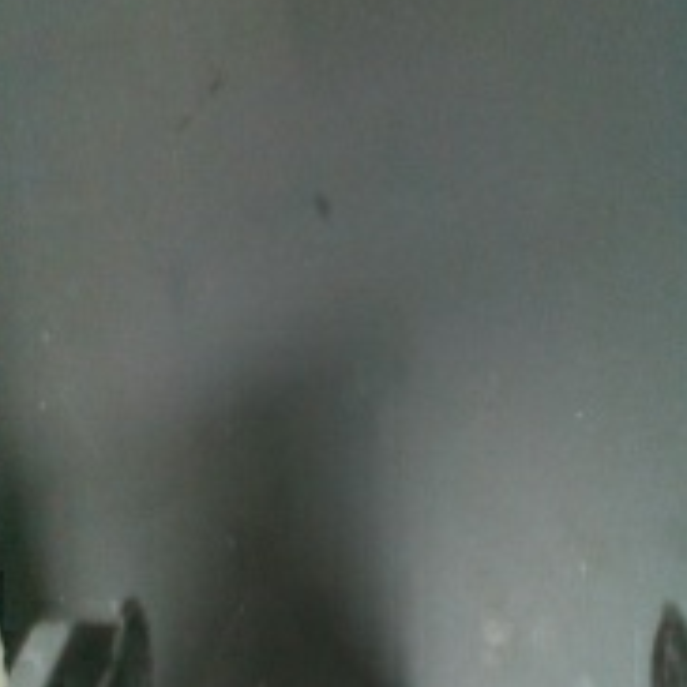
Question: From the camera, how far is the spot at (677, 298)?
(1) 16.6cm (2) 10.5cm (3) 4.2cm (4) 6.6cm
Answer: (1) 16.6cm

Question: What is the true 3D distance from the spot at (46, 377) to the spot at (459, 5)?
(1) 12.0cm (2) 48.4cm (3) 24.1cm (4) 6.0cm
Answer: (1) 12.0cm

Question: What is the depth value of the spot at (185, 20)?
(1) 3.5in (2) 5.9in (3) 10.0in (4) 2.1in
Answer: (2) 5.9in

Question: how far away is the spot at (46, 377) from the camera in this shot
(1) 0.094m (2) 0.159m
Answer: (2) 0.159m

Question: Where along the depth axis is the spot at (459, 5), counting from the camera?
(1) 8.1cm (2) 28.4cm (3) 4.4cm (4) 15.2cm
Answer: (4) 15.2cm

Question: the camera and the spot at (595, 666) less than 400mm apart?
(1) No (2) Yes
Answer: (2) Yes

